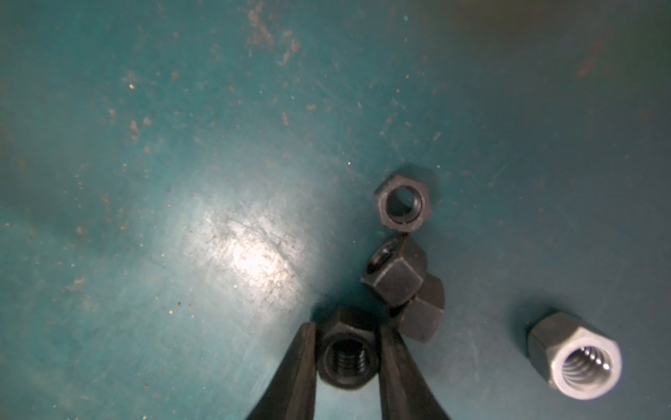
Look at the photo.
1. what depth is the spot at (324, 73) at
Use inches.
The spot at (324, 73) sits 3.3 inches from the camera.
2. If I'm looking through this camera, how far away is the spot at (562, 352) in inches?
Relative to the camera, the spot at (562, 352) sits at a depth of 3.3 inches.
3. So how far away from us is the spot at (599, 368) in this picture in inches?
Seen from the camera, the spot at (599, 368) lies at a depth of 3.4 inches.
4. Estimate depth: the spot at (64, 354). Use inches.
The camera sees the spot at (64, 354) at a depth of 4.1 inches.
